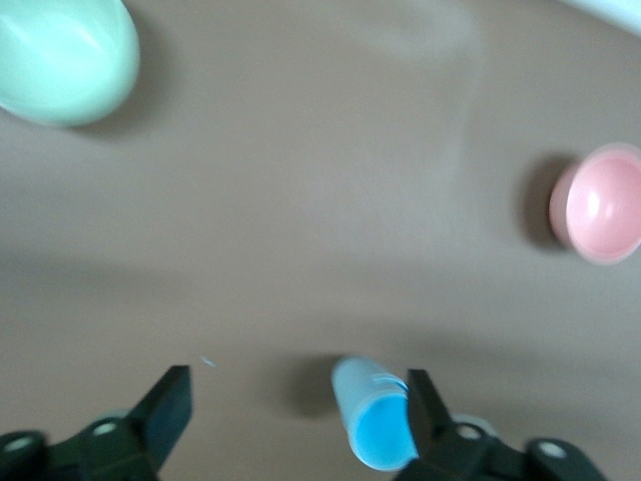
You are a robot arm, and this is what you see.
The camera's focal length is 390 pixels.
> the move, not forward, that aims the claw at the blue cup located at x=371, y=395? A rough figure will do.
Right by 5 cm, down by 9 cm
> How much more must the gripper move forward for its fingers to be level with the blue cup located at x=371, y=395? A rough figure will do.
~17 cm
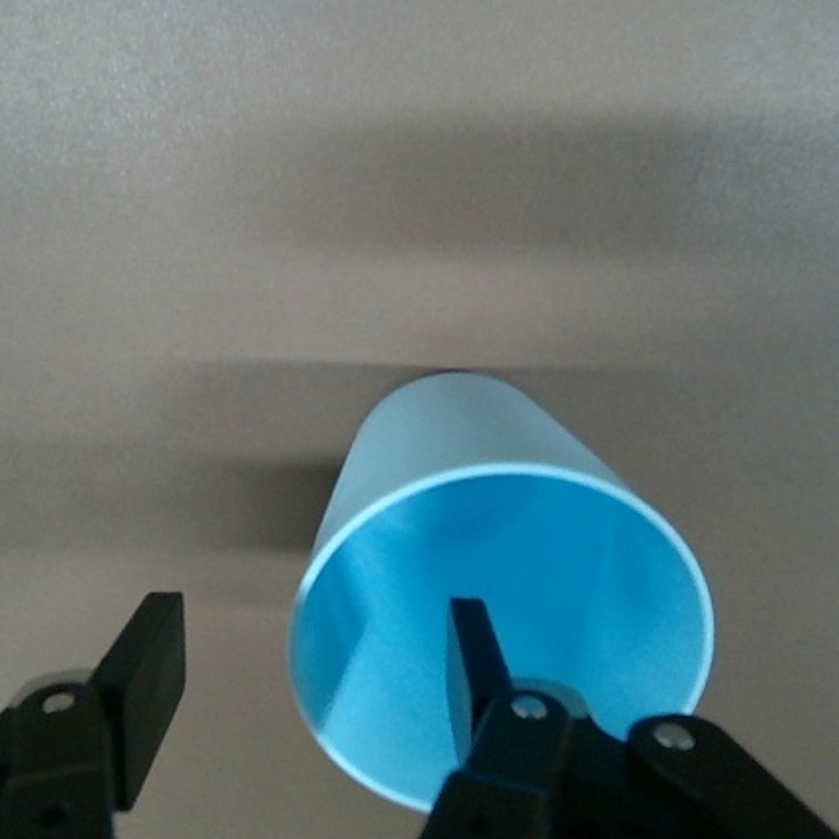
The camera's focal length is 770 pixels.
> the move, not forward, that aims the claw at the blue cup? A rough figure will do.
Right by 4 cm, up by 2 cm
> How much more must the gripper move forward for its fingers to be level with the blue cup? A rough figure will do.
~6 cm
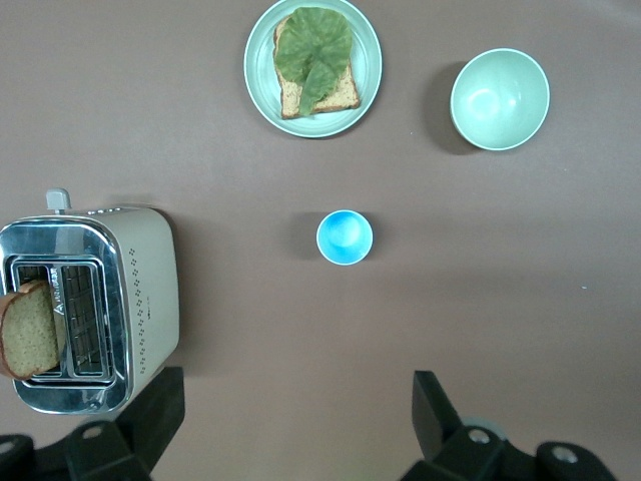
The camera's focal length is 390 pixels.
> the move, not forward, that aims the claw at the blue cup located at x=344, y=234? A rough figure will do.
Right by 4 cm, up by 4 cm
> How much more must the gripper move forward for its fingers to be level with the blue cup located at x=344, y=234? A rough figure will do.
~44 cm
